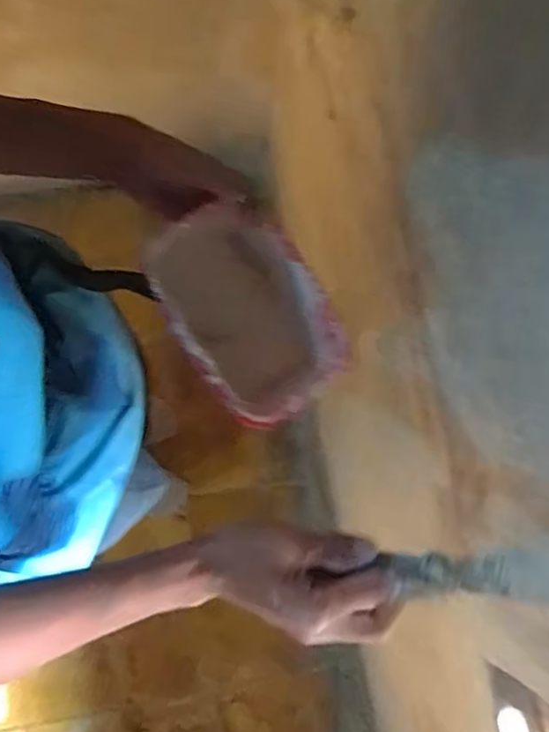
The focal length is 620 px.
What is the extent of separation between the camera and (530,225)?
16.67 inches

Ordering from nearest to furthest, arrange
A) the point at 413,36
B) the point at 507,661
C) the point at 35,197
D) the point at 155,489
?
the point at 35,197 < the point at 413,36 < the point at 507,661 < the point at 155,489

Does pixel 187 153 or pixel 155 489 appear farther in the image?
pixel 155 489

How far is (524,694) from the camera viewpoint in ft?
2.197

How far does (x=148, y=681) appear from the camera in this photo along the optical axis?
1444 millimetres

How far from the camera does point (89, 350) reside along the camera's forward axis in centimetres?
53.6

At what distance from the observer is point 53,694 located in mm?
1424

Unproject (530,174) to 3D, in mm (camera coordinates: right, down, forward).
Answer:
(167, -126, 406)

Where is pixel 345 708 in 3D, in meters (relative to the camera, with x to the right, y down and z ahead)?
(0.149, 0.719, 1.401)

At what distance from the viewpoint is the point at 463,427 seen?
61.2 cm

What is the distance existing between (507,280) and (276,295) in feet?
0.574

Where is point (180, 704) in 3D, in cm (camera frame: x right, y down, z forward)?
(-20.8, 73.1, 142.2)

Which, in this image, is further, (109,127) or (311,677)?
(311,677)

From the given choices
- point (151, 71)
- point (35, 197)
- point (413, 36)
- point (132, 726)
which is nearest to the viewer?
point (35, 197)

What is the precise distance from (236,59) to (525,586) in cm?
92.5

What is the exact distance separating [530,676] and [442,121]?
48.6cm

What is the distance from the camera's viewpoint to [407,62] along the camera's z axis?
565 mm

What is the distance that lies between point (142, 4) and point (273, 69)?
0.238m

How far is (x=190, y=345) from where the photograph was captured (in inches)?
16.98

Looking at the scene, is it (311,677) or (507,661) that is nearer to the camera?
(507,661)

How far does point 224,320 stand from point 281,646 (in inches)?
45.61

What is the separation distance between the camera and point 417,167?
1.941 feet

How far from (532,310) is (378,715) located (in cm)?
119.0
